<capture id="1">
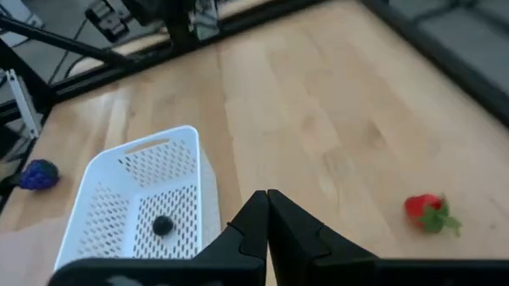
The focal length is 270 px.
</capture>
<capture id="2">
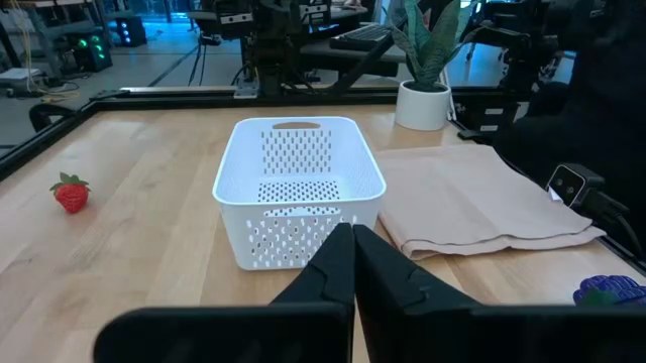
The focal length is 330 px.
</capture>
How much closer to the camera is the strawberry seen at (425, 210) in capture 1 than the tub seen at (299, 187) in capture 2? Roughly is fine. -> 16 cm
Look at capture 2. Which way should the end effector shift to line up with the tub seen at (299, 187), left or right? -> left
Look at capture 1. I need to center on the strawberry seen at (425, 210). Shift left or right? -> right
